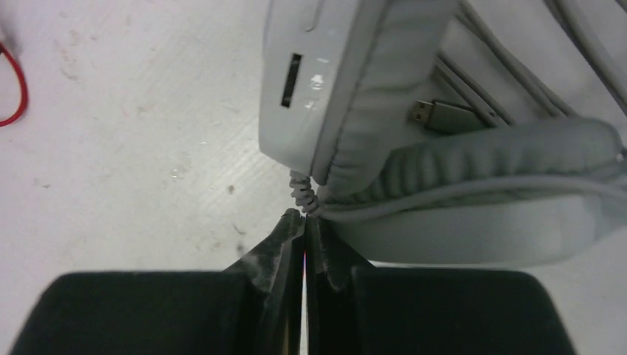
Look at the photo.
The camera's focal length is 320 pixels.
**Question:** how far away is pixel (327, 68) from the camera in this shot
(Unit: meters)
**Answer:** 0.103 metres.

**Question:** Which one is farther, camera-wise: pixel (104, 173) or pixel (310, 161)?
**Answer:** Pixel (104, 173).

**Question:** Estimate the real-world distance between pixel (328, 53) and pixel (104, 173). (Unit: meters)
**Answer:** 0.183 metres.

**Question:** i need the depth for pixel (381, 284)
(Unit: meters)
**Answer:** 0.037 metres.

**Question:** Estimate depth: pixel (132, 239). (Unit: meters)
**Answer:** 0.221 metres.

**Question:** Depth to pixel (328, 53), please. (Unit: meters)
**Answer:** 0.101 metres.

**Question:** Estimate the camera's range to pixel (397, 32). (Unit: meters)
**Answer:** 0.099 metres.

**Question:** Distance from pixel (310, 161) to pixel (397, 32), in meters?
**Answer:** 0.052 metres.

